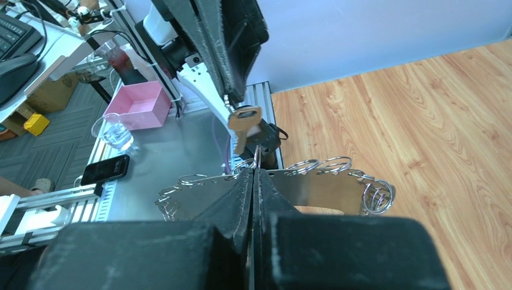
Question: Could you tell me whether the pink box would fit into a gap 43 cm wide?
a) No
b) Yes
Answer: b

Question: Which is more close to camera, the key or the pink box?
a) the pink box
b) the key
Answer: b

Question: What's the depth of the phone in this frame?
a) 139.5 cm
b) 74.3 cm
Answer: b

